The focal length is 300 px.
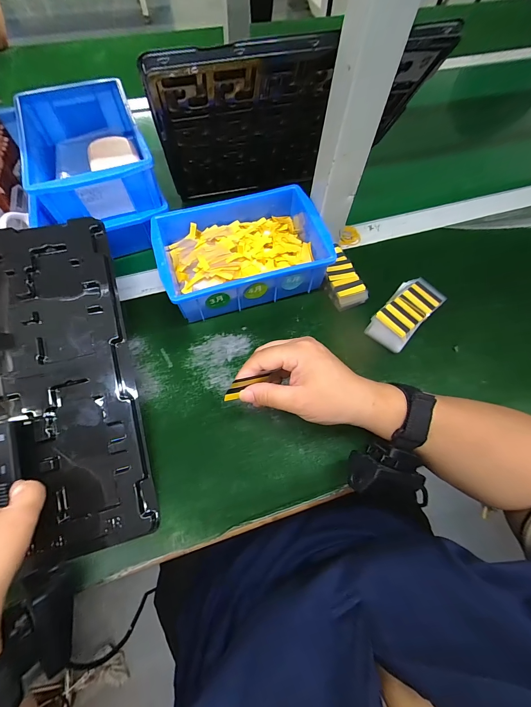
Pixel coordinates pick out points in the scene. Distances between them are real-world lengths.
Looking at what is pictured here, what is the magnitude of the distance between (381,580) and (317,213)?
14.50 inches

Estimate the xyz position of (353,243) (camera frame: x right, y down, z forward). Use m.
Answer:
(0.129, -0.160, 0.434)

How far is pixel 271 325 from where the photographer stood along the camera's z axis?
0.373 metres

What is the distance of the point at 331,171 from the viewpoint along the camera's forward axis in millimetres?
315

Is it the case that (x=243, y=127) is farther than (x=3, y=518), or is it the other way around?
(x=243, y=127)

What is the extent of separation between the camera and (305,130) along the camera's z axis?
0.365 m

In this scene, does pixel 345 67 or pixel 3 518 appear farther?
pixel 345 67

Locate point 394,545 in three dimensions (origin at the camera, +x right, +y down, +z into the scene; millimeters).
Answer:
(104, 155, 239)

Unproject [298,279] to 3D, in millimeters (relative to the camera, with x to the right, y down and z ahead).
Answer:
(39, -90, 359)

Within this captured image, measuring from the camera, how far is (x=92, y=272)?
312 millimetres

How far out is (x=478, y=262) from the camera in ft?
1.401

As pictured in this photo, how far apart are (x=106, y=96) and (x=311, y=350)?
457mm

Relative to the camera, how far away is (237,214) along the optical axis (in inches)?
15.55

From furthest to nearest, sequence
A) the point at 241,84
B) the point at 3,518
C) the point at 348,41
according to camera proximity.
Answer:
the point at 241,84
the point at 348,41
the point at 3,518

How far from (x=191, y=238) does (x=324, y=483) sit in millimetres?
334

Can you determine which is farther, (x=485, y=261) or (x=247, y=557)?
(x=485, y=261)

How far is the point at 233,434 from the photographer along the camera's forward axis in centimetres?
31.7

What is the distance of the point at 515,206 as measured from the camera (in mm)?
473

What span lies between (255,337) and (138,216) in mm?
208

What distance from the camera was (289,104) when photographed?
12.52 inches

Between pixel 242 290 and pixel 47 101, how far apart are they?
0.363 meters

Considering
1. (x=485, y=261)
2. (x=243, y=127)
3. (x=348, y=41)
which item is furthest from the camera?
(x=485, y=261)

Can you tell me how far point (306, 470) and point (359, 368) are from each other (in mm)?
136
